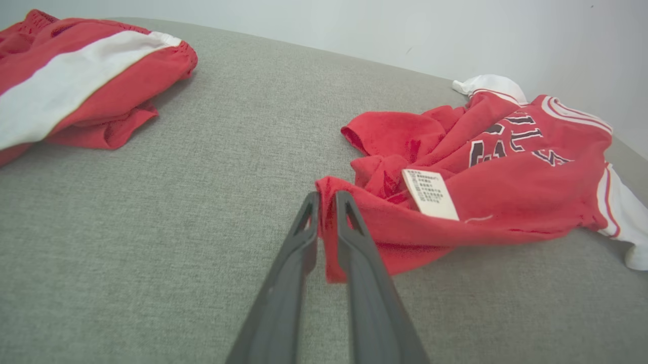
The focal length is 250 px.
How far does the spot at pixel (164,107) lie from the point of view of this shot? Answer: 20.1 centimetres.
Need depth of the spot at pixel (321,145) from the camera. Answer: 20.9 centimetres.
Need the farther of the spot at pixel (353,26) and the spot at pixel (177,176) from the camera. Answer: The spot at pixel (353,26).
Depth estimate for the spot at pixel (178,233), please. Answer: 14.3 centimetres.
How far into the scene is the spot at pixel (70,140), counting from the camera? Answer: 15.7 centimetres.
Could you estimate how far the spot at pixel (558,310) is from the camera? Answer: 16.3 centimetres.
How distant is the spot at pixel (70,140) from the spot at pixel (321,145)? Answer: 17.7 centimetres.
